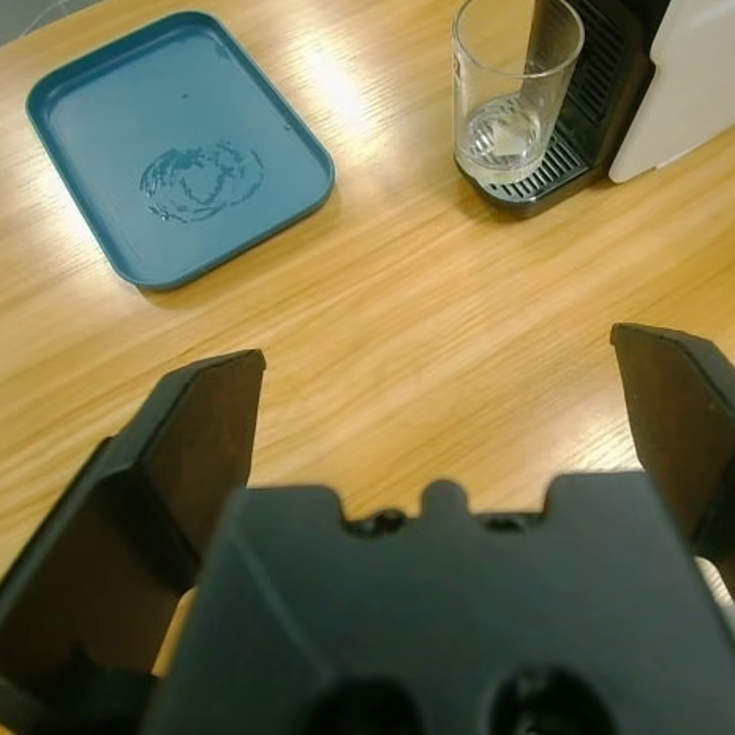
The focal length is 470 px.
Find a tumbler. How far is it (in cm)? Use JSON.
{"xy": [516, 79], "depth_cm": 24.9}
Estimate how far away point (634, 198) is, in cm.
35.5
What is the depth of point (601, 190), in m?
0.357
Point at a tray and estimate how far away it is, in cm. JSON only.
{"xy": [177, 143], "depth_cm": 36.3}
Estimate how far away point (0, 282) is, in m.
0.326
